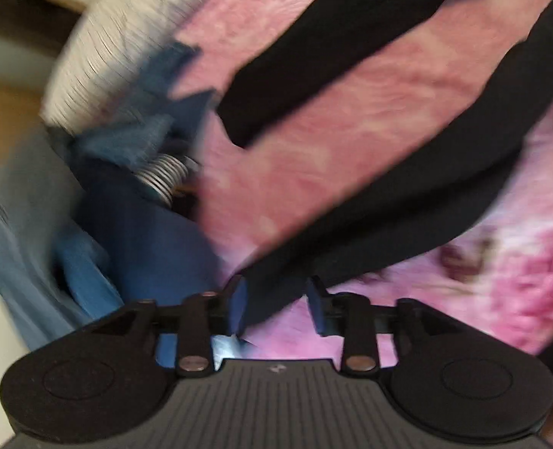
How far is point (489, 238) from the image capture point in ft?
0.715

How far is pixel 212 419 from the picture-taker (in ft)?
0.148

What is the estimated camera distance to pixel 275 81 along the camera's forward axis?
0.341 metres

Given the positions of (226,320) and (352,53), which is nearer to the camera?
(226,320)

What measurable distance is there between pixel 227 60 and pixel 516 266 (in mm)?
482

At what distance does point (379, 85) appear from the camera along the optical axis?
28.4cm

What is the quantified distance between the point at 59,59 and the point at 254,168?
641 mm

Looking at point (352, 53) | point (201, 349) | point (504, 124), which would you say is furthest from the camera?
point (352, 53)

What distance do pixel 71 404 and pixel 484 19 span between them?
0.460m

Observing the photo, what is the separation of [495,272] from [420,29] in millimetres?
294

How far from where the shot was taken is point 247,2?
1.334 ft

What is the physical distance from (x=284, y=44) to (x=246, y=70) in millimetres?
69

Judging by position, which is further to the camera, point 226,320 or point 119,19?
point 119,19

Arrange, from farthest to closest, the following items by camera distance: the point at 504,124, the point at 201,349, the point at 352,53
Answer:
the point at 352,53, the point at 504,124, the point at 201,349

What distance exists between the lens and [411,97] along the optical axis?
265 mm

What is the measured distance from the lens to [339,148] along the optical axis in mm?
302

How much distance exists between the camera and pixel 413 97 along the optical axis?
0.867ft

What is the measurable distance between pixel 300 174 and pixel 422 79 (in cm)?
18.1

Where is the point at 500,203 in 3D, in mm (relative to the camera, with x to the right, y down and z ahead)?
(215, -20, 213)

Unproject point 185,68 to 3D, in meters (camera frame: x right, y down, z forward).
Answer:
(-0.171, -0.291, 0.461)

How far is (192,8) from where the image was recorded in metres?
0.472

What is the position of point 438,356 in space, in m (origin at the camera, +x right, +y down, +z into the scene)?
(0.041, 0.034, 0.059)

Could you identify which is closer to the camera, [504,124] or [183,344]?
[183,344]
